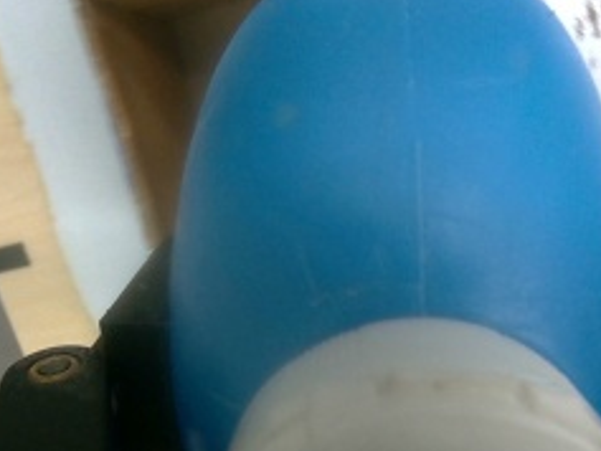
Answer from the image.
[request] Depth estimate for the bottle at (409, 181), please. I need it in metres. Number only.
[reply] 0.073
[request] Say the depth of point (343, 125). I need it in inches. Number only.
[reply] 3.0
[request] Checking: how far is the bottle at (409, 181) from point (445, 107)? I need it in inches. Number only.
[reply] 0.5
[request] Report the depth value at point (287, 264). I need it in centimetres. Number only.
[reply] 7.5
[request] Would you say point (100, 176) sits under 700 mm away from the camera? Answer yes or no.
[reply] Yes.
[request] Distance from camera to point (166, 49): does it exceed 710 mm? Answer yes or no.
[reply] No.
